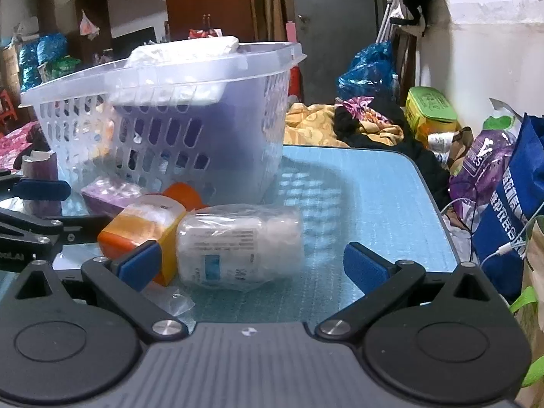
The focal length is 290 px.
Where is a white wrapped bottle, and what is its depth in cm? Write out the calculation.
Position in the image: (240, 248)
Edges: (176, 247), (303, 247)
Size in pixels = 303 - 176 = 127 px
Physical size ≈ 7.0 cm
Distance = focal length * physical size / size in pixels = 290 * 7.0 / 127 = 16.0 cm
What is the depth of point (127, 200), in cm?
20.8
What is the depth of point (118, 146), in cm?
22.3
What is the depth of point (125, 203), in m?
0.206
